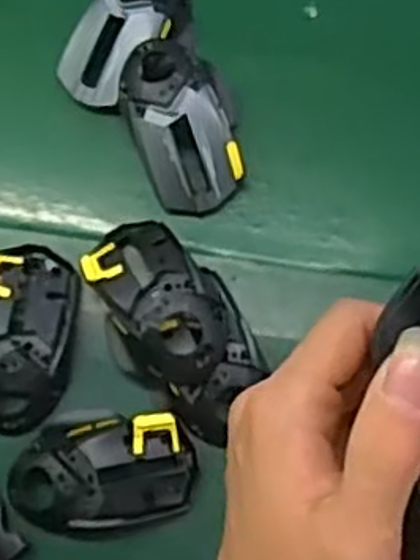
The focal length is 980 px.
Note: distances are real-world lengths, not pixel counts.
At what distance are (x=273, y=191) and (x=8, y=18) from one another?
238 mm

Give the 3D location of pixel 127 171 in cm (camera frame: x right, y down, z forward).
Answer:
(-5.9, -7.8, 69.4)

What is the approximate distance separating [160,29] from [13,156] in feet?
0.46

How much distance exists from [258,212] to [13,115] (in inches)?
7.65

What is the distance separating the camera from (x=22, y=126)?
713mm

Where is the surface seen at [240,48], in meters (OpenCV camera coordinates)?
(0.023, -0.170, 0.706)

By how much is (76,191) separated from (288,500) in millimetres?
446

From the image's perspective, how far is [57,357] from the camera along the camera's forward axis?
0.63 meters

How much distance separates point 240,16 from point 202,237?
170 mm

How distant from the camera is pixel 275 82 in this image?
0.70 meters

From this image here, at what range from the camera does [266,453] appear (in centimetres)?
29.6

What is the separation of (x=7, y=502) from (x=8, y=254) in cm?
15.8

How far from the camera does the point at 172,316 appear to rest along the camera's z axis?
62.5 centimetres

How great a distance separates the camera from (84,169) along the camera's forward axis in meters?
0.70

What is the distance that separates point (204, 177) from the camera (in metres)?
0.66

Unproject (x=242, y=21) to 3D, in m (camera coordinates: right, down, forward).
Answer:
(0.024, -0.190, 0.707)

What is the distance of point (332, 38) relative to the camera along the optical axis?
718 mm

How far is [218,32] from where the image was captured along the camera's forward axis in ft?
2.32
